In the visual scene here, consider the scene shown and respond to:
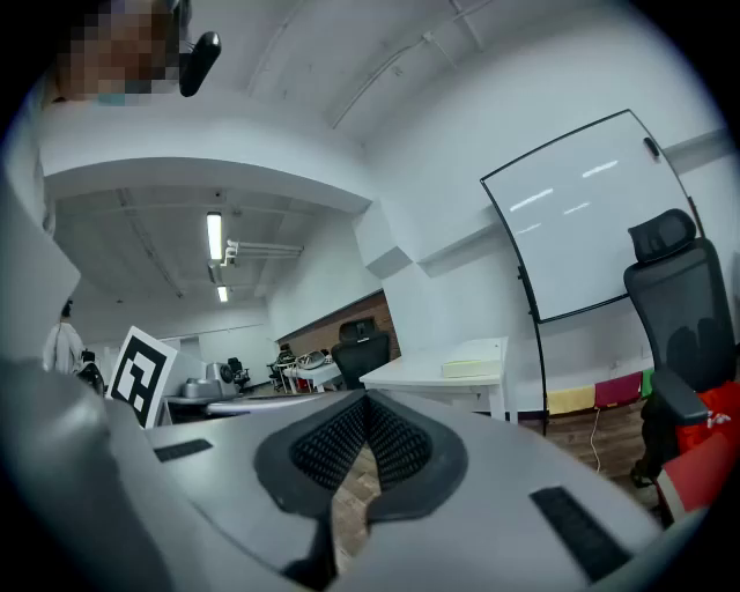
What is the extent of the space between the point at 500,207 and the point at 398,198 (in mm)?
895

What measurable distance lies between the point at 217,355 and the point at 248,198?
4.651 meters

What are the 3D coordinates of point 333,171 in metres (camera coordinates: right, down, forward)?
(-0.299, -1.067, 1.229)

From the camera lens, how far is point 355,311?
2.257m

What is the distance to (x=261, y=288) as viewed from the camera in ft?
15.426

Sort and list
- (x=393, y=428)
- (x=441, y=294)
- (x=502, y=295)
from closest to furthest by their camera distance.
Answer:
1. (x=393, y=428)
2. (x=502, y=295)
3. (x=441, y=294)

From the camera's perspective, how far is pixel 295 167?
3.281 ft

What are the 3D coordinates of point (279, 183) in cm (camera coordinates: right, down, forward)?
(-63.3, -82.5, 100.4)

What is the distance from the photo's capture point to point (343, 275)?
2177mm

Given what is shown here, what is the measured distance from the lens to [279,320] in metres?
4.381

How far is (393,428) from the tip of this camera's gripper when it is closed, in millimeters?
36

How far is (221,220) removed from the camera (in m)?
1.761

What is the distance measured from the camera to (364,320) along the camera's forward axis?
133.0 centimetres

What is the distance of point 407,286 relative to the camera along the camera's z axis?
1.439 metres

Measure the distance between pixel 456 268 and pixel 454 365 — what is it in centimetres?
89.7

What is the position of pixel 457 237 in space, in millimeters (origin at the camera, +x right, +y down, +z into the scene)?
(616, -450, 1118)

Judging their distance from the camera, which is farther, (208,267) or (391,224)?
(208,267)

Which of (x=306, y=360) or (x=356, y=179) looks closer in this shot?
(x=356, y=179)

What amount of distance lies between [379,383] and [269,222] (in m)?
2.978

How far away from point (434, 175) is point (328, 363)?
6.942 feet

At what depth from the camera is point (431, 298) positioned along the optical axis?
1.377 m

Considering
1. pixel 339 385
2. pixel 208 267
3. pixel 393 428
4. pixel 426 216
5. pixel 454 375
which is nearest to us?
pixel 393 428

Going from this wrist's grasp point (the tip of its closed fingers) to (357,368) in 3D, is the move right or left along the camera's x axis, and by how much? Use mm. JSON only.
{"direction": "left", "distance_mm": 90}

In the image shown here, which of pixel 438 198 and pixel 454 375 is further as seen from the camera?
pixel 438 198

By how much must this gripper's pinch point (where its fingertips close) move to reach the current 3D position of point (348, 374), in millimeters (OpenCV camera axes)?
(-163, 527, 1218)

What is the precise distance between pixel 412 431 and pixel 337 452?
0.044 metres

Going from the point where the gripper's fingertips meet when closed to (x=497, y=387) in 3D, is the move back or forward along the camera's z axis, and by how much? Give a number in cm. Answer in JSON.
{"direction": "forward", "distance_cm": 41.3}
